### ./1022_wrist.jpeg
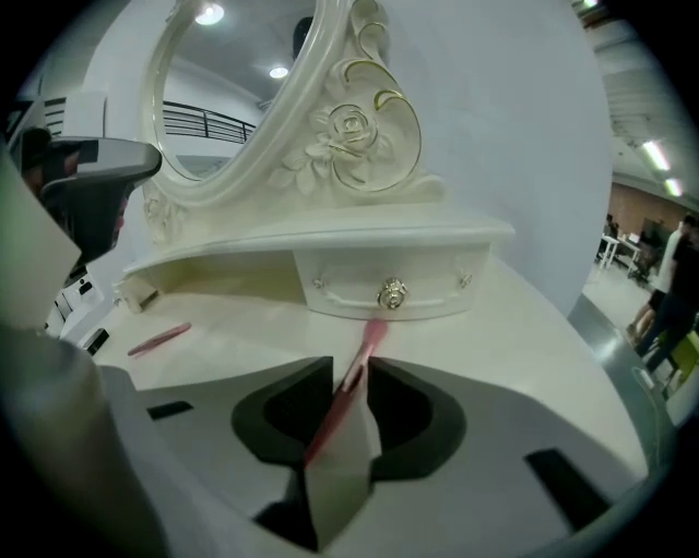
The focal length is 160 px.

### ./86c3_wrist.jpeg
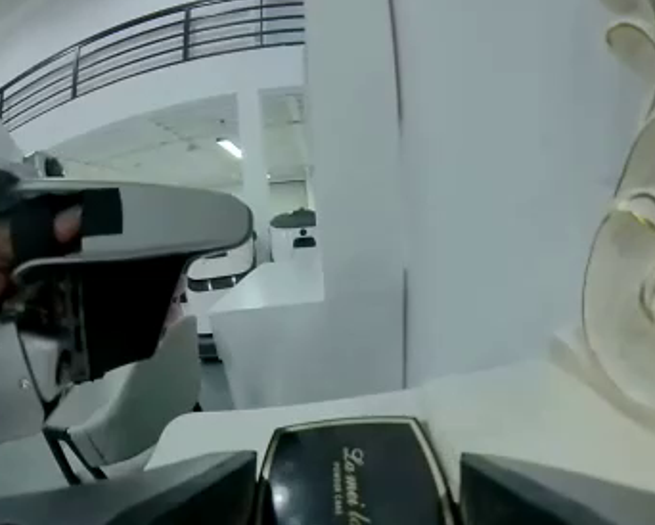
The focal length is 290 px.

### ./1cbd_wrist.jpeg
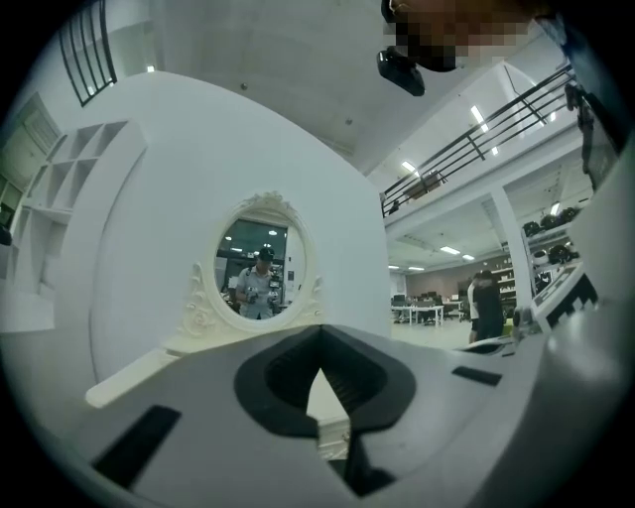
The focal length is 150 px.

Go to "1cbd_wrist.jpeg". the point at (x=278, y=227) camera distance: 76 cm
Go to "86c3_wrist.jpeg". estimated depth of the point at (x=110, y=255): 10 cm
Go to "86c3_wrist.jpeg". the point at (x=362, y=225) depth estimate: 78 cm
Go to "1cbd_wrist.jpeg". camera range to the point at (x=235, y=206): 65 cm
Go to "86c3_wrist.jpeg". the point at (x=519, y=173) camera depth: 30 cm
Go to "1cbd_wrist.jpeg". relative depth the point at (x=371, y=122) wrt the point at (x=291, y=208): 239 cm
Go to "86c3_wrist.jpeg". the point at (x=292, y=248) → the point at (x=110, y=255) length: 198 cm
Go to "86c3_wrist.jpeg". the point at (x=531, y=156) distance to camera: 28 cm
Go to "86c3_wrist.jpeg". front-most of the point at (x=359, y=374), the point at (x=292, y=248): the point at (x=359, y=374)
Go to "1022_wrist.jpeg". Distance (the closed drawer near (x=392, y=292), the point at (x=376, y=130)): 18 cm
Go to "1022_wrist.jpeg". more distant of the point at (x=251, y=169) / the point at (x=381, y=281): the point at (x=251, y=169)
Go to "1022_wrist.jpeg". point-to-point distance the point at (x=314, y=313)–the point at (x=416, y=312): 10 cm
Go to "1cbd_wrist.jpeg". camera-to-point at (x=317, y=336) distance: 10 cm
